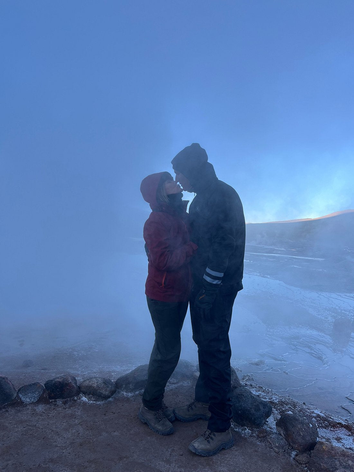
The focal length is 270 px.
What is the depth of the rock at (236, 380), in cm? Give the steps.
Edges: (232, 367), (232, 391)
Actual span ≈ 21.7 cm
Span in pixels = 391 − 367 = 24 px
Depth = focal length × actual span / span in pixels = 270 × 21.7 / 24 = 244.1 cm
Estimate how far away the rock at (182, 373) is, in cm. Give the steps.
Edges: (170, 377), (197, 377)
Actual span ≈ 26.2 cm
Span in pixels = 197 − 170 = 27 px
Depth = focal length × actual span / span in pixels = 270 × 26.2 / 27 = 262.0 cm
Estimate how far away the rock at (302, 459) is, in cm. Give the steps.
Edges: (294, 458), (310, 458)
Actual span ≈ 9.5 cm
Span in pixels = 310 − 294 = 16 px
Depth = focal length × actual span / span in pixels = 270 × 9.5 / 16 = 160.3 cm
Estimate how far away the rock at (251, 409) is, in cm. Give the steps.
Edges: (245, 387), (245, 426)
Actual span ≈ 28.2 cm
Span in pixels = 426 − 387 = 39 px
Depth = focal length × actual span / span in pixels = 270 × 28.2 / 39 = 195.2 cm
